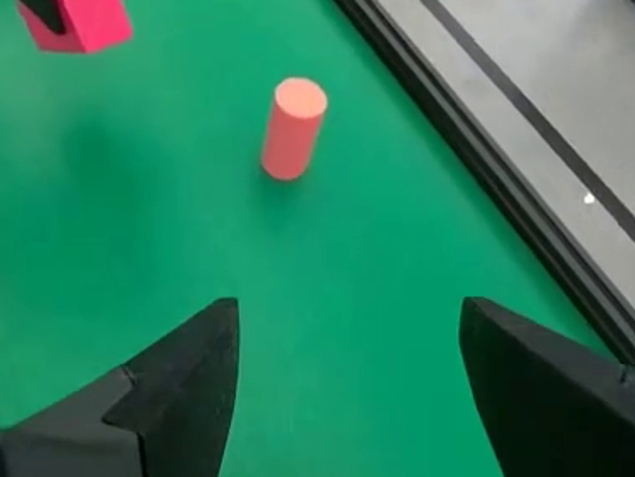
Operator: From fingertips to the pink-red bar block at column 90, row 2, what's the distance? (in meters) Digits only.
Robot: 0.233
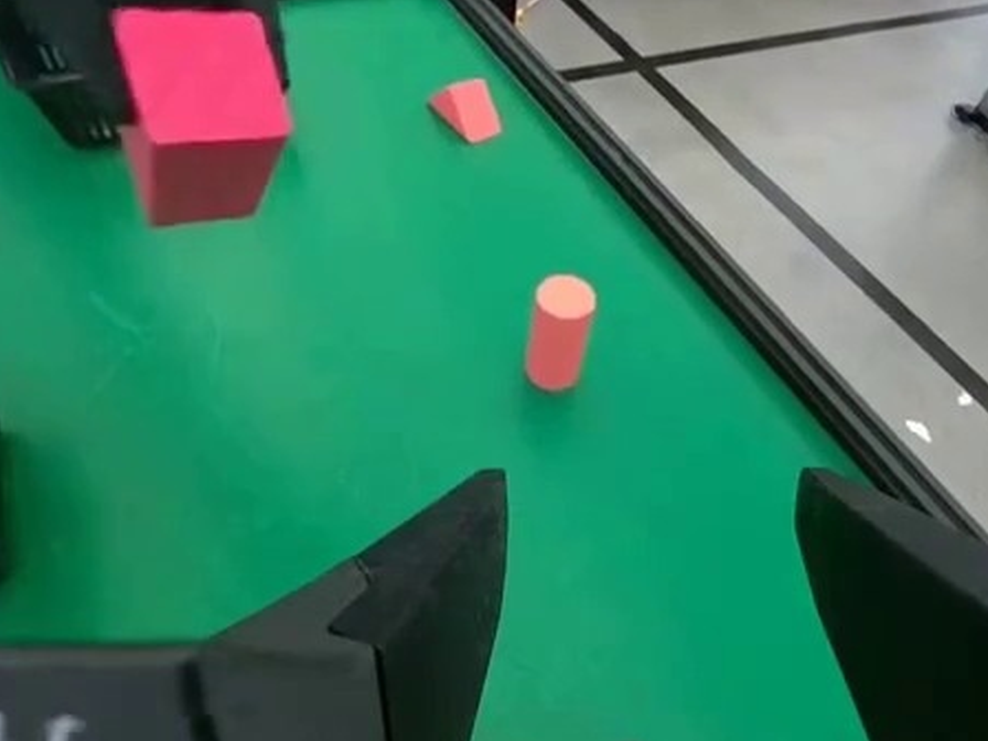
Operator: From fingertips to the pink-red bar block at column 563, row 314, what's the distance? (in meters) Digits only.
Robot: 0.237
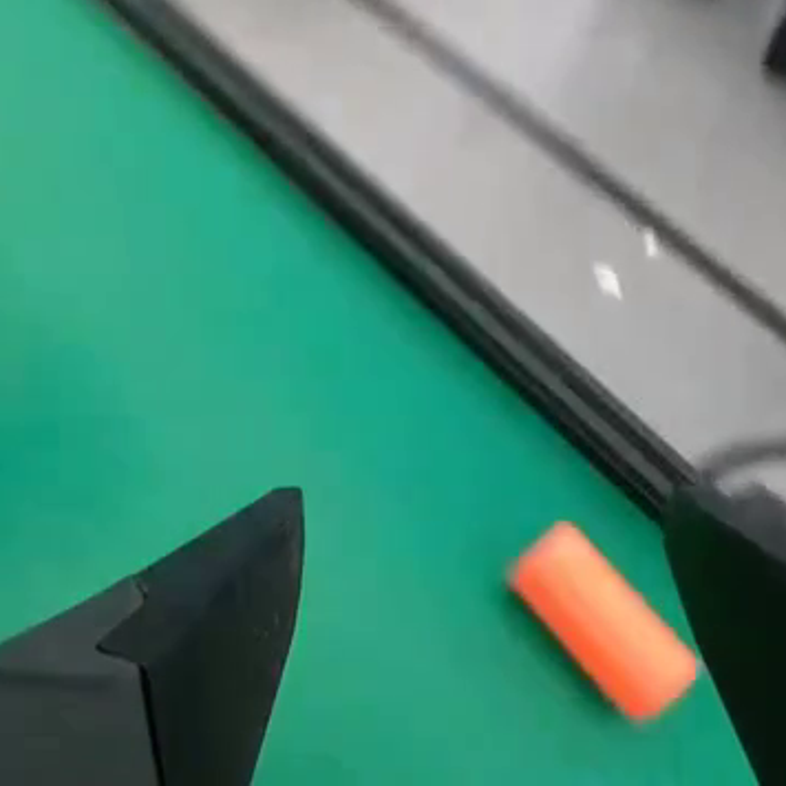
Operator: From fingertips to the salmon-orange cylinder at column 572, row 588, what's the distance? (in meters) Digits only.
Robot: 0.139
